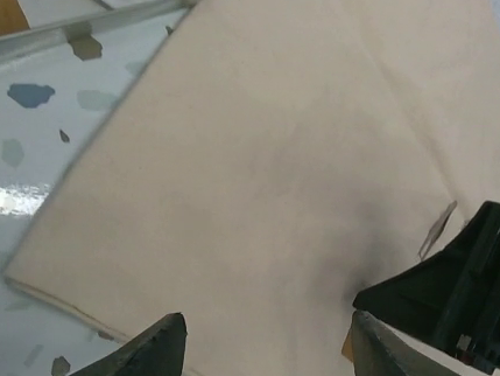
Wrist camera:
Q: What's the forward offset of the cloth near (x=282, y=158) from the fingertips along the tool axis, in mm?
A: About 172mm along the axis.
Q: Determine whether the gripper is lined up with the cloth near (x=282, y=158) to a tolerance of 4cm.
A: no
